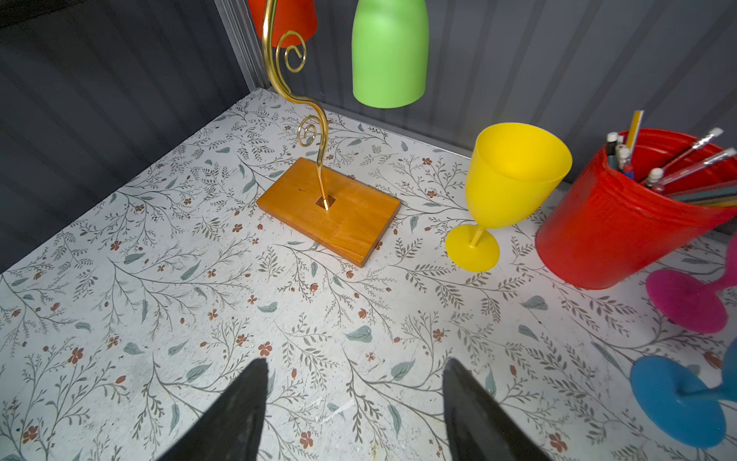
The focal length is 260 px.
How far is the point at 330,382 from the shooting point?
30.1cm

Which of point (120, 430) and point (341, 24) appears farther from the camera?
point (341, 24)

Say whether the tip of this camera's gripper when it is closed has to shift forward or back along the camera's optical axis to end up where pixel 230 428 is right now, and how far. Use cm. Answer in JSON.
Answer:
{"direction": "back", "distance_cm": 2.6}

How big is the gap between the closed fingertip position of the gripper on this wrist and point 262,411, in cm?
3.3

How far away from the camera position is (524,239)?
381mm

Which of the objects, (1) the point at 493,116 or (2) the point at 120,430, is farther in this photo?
(1) the point at 493,116

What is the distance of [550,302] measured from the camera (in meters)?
0.329

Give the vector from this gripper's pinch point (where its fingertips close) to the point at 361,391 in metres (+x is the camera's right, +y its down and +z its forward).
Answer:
(0.008, 0.127, 0.199)

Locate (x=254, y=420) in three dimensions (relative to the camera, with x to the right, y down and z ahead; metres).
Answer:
(-0.032, 0.059, 0.083)

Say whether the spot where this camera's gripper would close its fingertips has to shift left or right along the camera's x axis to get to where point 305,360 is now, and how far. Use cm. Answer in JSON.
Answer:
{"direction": "left", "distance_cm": 6.0}

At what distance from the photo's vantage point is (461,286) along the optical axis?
35.0 centimetres

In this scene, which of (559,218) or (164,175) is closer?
(559,218)

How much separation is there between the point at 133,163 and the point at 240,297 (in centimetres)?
42.8

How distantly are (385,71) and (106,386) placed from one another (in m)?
0.474

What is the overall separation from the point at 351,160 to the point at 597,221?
372 mm

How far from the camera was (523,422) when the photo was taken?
0.266 m

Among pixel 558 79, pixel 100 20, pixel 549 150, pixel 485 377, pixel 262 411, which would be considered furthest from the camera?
pixel 100 20

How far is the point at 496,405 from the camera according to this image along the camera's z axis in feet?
0.227

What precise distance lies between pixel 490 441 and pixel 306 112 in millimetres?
636

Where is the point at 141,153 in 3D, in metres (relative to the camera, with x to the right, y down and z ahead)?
(-0.465, -0.144, 0.562)

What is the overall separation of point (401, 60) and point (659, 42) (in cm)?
31.1

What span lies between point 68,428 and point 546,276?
0.610 meters

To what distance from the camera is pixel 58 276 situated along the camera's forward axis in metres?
0.413

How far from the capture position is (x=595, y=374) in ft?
0.931

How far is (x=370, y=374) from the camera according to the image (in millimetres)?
302

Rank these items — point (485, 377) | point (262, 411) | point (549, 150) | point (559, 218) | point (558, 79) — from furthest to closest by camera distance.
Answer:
point (558, 79) > point (559, 218) > point (485, 377) > point (549, 150) > point (262, 411)

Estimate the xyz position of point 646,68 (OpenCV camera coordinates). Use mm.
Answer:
(356, -178, 314)
